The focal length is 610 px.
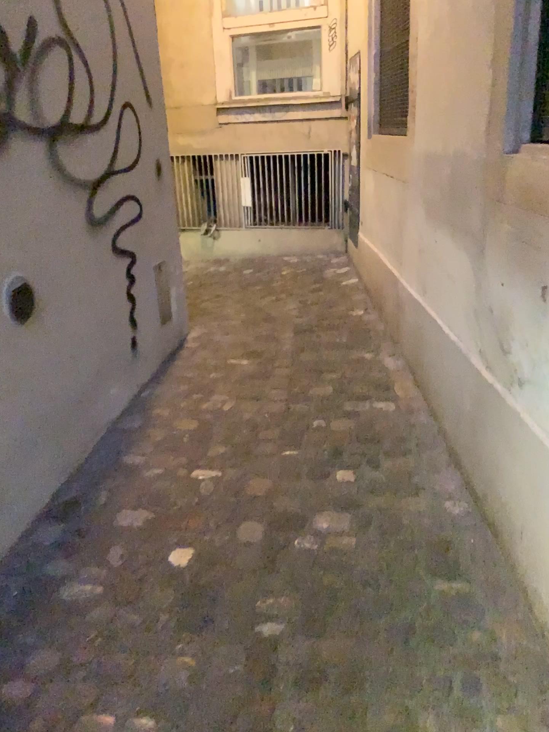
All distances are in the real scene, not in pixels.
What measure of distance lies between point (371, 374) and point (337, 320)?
0.76 meters

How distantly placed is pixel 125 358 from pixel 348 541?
52.1 inches

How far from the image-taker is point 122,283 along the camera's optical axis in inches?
103

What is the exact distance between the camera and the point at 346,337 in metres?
3.20

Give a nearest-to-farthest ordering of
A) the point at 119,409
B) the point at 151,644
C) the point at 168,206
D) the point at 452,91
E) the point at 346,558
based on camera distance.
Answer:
the point at 151,644 < the point at 346,558 < the point at 452,91 < the point at 119,409 < the point at 168,206

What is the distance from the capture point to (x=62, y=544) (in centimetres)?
186

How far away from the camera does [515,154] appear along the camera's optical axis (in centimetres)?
150

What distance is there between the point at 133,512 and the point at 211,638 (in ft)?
1.89

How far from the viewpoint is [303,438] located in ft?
7.74

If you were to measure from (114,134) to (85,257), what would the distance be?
60cm

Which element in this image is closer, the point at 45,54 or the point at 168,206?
the point at 45,54

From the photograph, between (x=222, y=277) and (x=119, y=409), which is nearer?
(x=119, y=409)

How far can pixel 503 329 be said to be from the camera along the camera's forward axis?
1.64 m

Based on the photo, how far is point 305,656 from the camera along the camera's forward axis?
4.86 ft

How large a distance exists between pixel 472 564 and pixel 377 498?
382 mm

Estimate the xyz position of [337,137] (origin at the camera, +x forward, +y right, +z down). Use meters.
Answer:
(4.65, 0.48, -1.75)

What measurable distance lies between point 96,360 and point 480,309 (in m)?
1.42

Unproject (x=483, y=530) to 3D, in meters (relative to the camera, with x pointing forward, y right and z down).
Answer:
(1.81, 0.62, 0.49)

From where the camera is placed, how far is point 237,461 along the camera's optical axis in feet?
7.38

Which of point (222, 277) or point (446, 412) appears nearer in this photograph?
point (446, 412)

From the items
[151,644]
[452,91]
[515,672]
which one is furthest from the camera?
[452,91]

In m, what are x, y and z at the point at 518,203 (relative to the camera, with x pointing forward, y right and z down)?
(1.49, 0.60, -0.40)

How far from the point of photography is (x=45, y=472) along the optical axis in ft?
6.62
